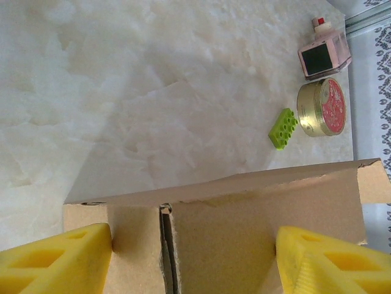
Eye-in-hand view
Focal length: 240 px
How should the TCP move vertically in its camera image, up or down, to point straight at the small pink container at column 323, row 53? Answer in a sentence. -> Shift up, then it points at the small pink container at column 323, row 53.
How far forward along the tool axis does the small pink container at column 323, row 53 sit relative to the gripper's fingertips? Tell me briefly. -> 347 mm more.
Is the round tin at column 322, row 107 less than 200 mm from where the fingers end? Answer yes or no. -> No
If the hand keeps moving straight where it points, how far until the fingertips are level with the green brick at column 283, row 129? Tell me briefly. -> Approx. 261 mm.
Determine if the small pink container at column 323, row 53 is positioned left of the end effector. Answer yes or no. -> No
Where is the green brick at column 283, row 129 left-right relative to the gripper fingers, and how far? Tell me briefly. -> Maybe 132 mm right.
